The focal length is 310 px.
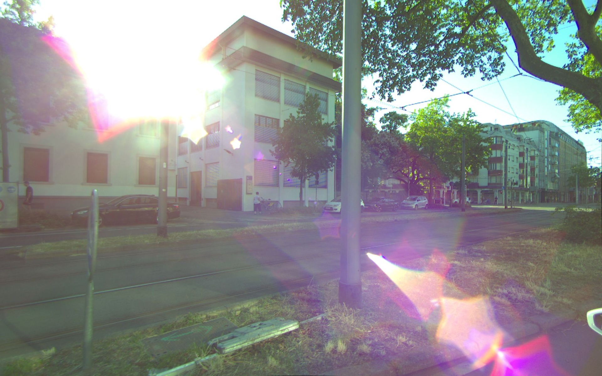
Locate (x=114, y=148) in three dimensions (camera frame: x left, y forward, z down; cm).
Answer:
(1195, 1958, -251)

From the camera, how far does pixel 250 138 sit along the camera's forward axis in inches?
1034

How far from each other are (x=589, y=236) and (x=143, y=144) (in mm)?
22568

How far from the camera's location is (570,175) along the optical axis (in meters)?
74.9

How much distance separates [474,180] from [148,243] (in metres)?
74.9

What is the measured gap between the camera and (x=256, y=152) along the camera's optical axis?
26771mm

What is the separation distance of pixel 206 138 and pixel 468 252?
28.8 m

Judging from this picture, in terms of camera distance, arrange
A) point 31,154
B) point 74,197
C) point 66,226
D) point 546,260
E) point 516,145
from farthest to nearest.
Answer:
1. point 516,145
2. point 74,197
3. point 31,154
4. point 66,226
5. point 546,260

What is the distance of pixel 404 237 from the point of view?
10.8m

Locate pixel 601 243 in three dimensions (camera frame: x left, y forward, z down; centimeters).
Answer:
(-761, 788, 130)

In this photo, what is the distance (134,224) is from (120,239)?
6300 mm

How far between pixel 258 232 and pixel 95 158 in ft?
46.1

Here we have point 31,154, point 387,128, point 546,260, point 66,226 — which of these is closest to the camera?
point 546,260

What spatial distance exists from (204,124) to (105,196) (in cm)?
1424

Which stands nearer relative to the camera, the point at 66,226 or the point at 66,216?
the point at 66,226

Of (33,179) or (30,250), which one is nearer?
(30,250)

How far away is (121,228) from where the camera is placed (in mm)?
12405

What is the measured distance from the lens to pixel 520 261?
6124 mm

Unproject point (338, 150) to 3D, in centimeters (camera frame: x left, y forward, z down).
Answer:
(-43, 375, -47)

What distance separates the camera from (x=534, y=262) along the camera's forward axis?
6.05 m

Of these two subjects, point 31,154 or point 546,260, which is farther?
point 31,154

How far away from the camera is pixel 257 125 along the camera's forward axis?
26993mm

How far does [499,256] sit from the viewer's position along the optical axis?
652 cm
